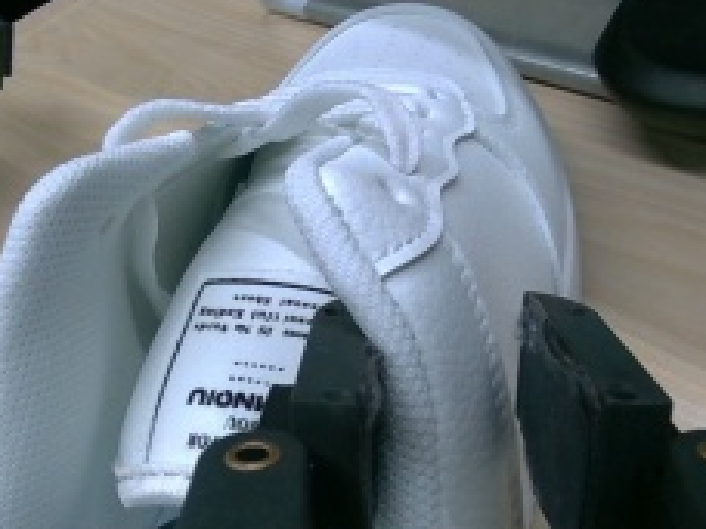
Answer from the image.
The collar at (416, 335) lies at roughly 91 mm from the camera.
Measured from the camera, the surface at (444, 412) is 90 mm away.
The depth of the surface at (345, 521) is 73 mm.
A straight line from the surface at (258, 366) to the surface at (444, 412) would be 28 mm long.
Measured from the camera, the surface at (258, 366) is 98 mm away.
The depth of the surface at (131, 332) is 120 mm.
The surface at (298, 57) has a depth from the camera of 348 mm.
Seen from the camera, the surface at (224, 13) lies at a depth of 406 mm.
